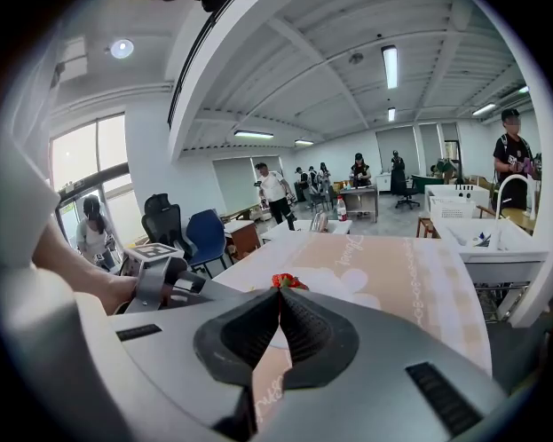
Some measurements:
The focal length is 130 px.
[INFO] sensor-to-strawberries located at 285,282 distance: 16.6 cm
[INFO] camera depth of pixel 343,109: 277.5 cm
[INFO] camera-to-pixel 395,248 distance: 28.4 cm
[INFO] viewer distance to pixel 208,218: 142.6 cm
